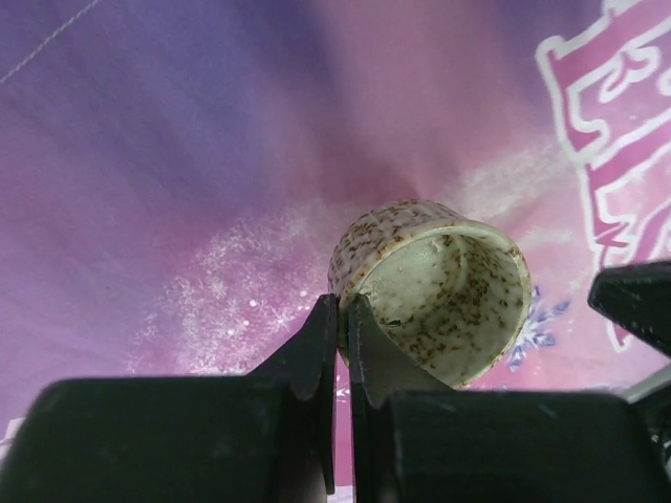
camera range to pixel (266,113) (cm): 15.6
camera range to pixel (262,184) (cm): 16.9
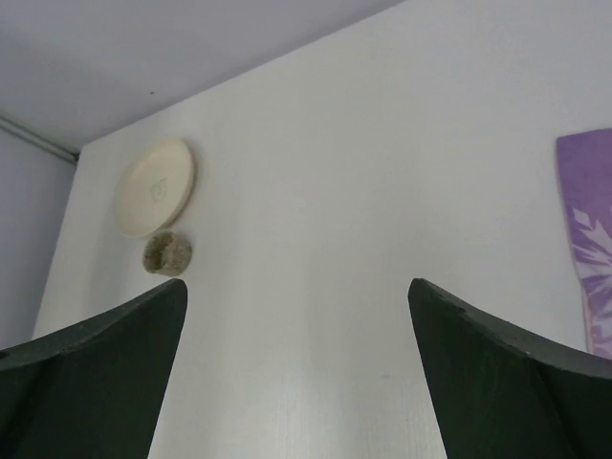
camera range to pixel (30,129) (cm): 84.9
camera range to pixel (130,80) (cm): 71.9
